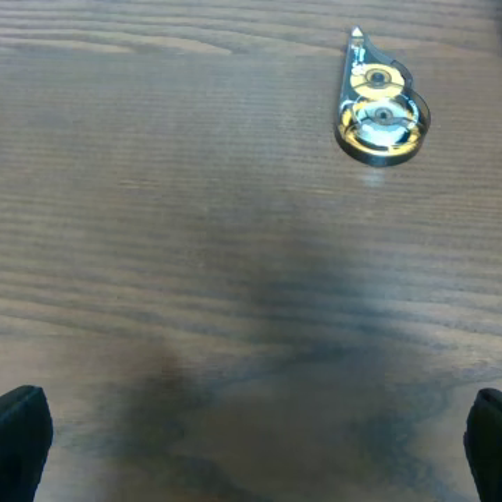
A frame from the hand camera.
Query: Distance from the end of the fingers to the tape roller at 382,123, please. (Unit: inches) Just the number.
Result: 7.0
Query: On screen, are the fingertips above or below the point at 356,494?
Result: above
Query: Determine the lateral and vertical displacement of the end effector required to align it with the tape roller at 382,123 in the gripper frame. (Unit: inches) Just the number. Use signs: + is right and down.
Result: [2.5, -1.2]
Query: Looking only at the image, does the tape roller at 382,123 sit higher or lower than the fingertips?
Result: higher
